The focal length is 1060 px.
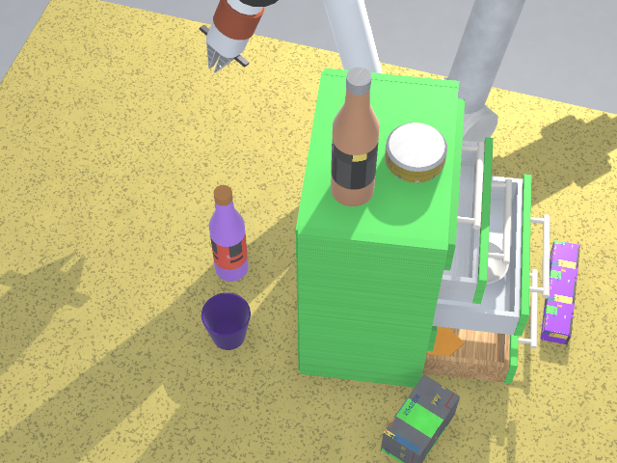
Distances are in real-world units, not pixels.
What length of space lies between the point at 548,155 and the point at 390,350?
594 millimetres

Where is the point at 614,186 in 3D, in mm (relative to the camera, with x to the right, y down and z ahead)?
(576, -84, 1992)

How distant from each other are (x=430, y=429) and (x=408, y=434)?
0.117 ft

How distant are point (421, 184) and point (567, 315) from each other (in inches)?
19.14

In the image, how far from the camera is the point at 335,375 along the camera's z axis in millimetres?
1768

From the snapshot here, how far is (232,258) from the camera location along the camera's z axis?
1814mm

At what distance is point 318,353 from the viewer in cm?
170.7

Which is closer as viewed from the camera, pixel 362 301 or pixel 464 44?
pixel 362 301

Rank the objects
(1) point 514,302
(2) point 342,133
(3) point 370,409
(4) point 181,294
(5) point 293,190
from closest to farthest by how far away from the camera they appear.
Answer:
(2) point 342,133
(1) point 514,302
(3) point 370,409
(4) point 181,294
(5) point 293,190

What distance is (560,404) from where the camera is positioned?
5.740 ft

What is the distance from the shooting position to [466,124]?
72.02 inches

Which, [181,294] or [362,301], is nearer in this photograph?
[362,301]

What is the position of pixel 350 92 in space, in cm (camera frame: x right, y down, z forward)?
(5.0, -16.8, 127.4)

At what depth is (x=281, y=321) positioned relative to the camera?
1835 millimetres

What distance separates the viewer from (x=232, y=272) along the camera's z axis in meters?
1.854

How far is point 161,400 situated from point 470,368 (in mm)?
513

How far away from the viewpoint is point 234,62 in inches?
85.17

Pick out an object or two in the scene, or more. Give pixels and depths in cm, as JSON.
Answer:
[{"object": "box", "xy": [560, 292], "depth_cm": 182.5}]
